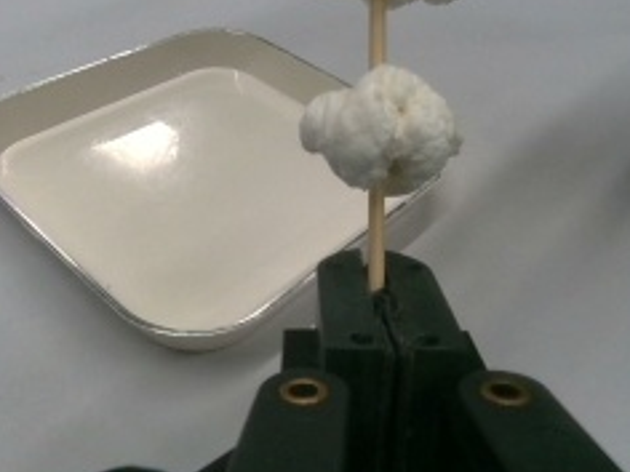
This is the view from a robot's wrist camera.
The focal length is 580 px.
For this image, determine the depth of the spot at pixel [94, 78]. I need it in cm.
25.8

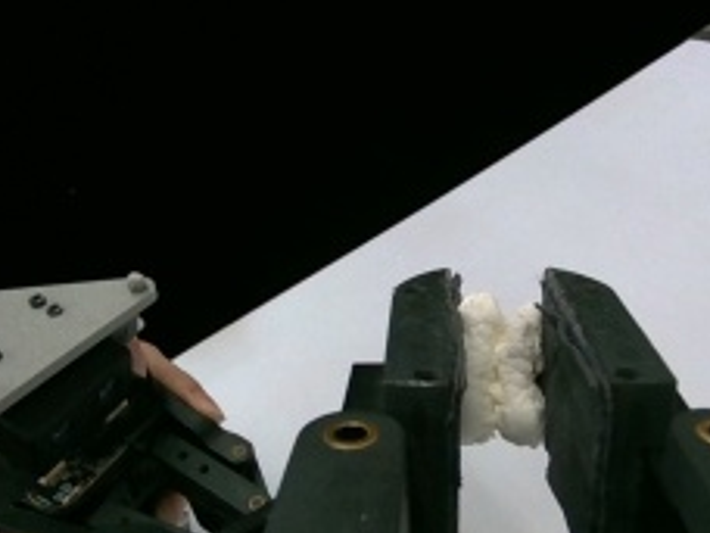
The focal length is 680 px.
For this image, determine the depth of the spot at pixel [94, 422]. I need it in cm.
22.6

